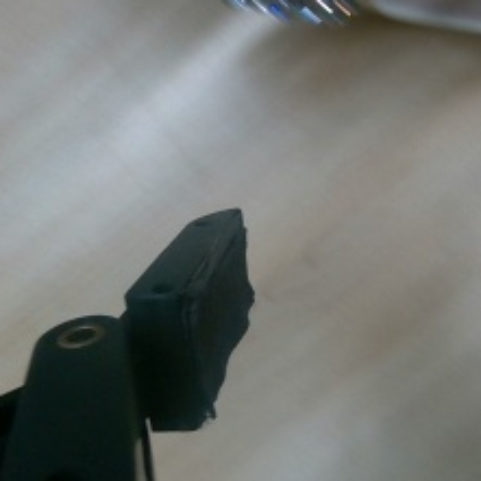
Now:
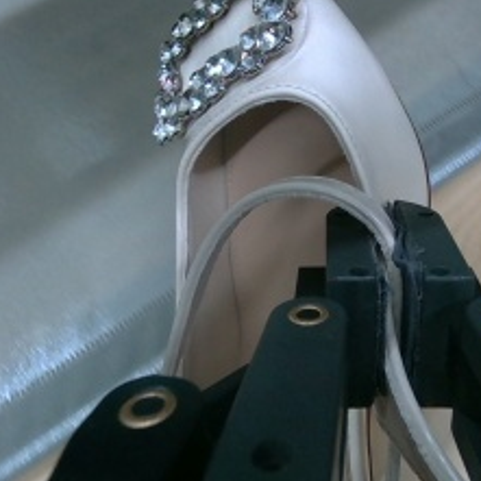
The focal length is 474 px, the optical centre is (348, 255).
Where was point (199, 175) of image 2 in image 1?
out of view
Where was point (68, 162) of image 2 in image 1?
out of view
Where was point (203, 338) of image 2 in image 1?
out of view
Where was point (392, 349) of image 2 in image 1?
moved
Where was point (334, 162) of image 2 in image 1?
out of view
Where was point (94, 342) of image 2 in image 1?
out of view
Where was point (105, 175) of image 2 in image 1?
out of view
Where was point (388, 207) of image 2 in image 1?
moved
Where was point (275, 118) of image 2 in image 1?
out of view
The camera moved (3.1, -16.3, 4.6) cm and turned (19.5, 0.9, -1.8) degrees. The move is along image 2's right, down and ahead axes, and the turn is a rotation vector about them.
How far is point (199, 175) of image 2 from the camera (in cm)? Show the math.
In image 1: out of view, so can't triangulate
Depth ≈ 16.8 cm
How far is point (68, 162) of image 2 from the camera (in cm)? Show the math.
In image 1: out of view, so can't triangulate
Depth ≈ 21.8 cm
